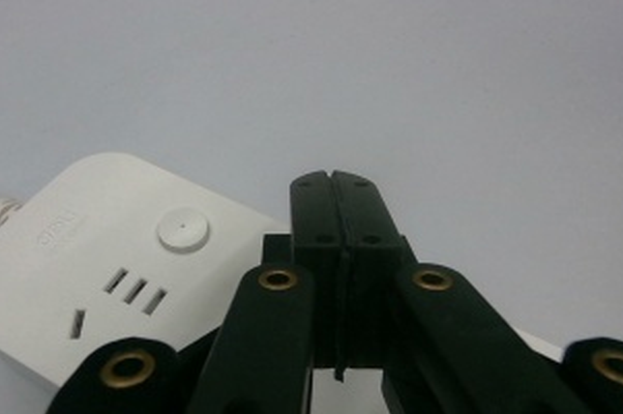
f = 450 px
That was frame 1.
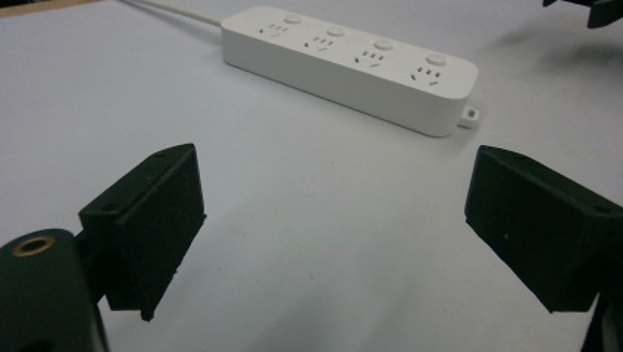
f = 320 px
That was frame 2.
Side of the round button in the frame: right.
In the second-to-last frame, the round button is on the left.
